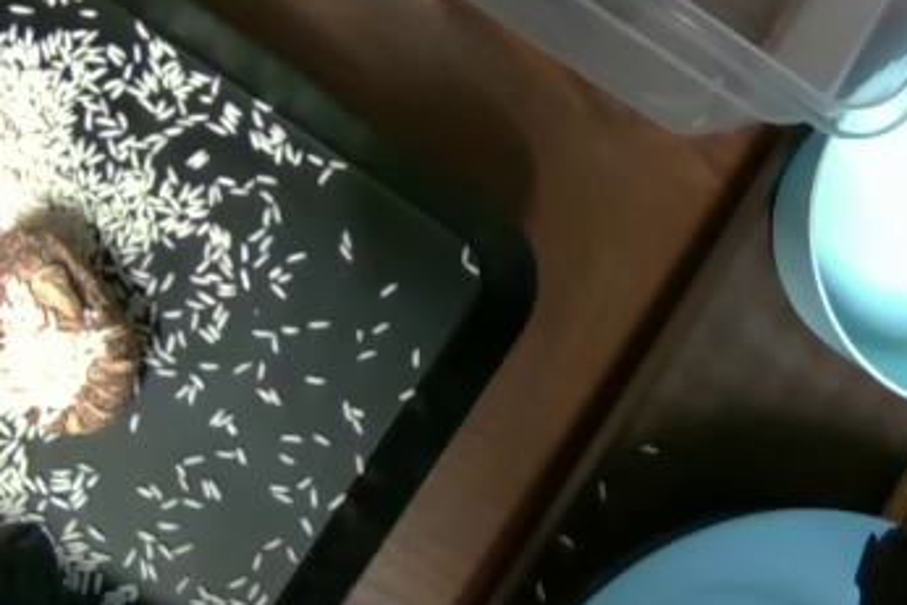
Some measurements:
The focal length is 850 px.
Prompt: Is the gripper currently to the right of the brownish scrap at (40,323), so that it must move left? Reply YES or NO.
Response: YES

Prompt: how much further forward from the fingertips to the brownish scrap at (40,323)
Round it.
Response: 14cm

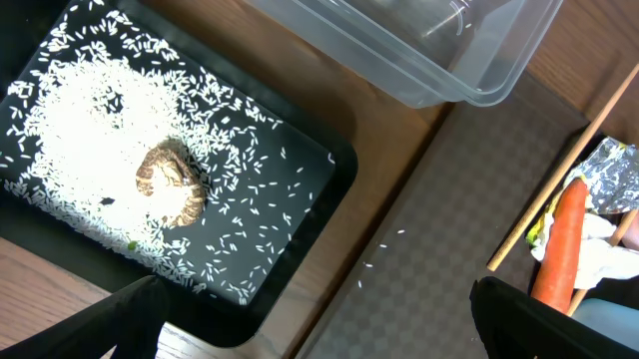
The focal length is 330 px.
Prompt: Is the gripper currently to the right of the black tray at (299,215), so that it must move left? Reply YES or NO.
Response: YES

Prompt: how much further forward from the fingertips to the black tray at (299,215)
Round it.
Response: 17cm

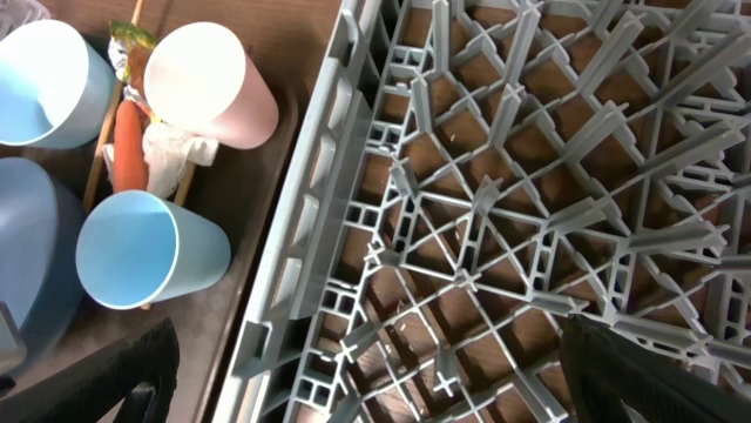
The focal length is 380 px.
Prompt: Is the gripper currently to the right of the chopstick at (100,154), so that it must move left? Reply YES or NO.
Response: YES

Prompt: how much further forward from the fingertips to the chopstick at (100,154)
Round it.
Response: 26cm

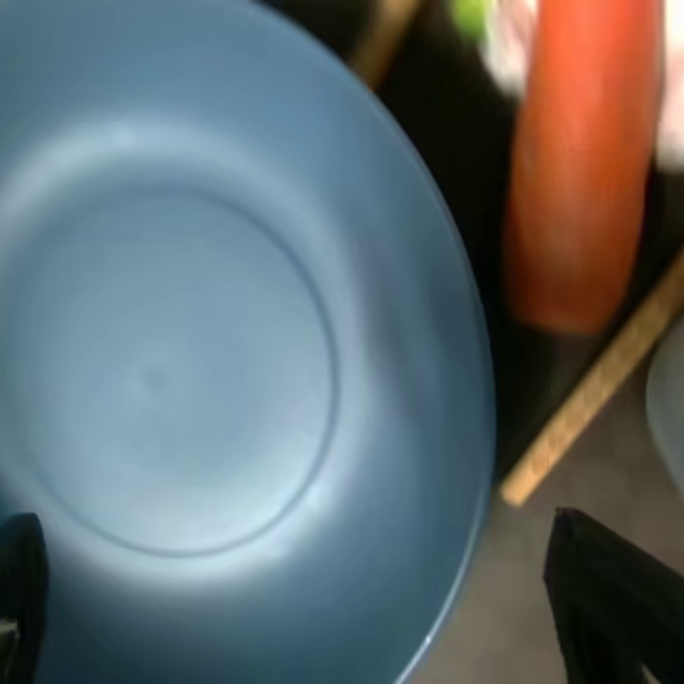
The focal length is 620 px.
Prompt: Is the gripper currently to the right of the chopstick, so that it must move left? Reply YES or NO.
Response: NO

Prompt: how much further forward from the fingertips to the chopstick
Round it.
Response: 7cm

